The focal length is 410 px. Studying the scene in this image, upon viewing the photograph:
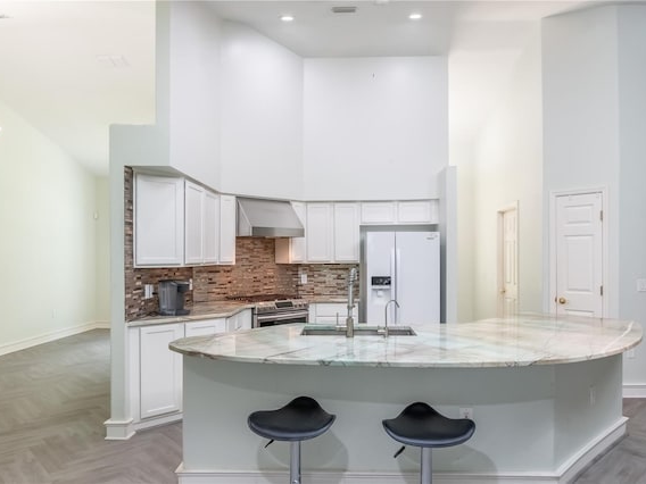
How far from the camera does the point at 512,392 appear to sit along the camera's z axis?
237 centimetres

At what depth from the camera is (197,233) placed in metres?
4.11

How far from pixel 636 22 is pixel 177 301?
5.41 metres

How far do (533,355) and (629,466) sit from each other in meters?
1.62

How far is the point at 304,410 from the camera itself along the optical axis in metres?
2.14

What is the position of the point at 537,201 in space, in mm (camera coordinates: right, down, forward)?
(2540, -479, 4739)

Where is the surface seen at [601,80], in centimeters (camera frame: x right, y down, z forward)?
(292, -170, 419)

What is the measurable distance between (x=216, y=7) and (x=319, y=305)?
11.6 feet

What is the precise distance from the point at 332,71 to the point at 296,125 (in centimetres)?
91

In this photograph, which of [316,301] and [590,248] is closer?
[590,248]

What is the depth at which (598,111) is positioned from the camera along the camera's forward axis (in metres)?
4.20

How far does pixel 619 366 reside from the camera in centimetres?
308

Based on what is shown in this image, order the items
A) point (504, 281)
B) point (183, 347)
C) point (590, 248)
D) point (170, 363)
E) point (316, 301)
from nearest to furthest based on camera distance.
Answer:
point (183, 347)
point (170, 363)
point (590, 248)
point (316, 301)
point (504, 281)

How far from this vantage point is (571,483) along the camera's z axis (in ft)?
8.30

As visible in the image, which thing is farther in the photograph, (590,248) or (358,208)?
(358,208)

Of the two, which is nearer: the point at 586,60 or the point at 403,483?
the point at 403,483

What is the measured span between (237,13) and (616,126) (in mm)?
4214

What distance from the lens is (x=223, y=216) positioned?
4715mm

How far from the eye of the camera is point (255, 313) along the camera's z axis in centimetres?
448

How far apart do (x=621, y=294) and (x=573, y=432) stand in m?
2.19

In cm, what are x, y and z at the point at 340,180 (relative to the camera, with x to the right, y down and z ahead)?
(24, -83, 544)

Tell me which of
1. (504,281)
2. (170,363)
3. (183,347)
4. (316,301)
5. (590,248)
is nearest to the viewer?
(183,347)

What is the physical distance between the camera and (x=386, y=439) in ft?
7.94
